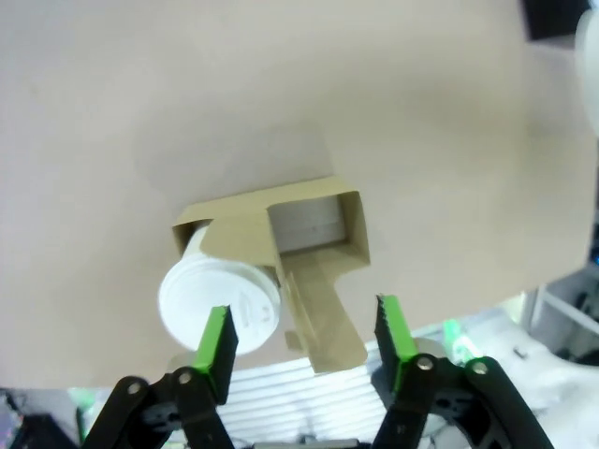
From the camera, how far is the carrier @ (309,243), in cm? The camera is 41.3 cm from the carrier @ (309,243).
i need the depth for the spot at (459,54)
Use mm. Around 374 mm.
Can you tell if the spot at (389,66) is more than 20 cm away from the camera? Yep.
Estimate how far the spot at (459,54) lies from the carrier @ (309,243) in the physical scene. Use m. roughly 0.321 m
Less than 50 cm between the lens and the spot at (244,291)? Yep.
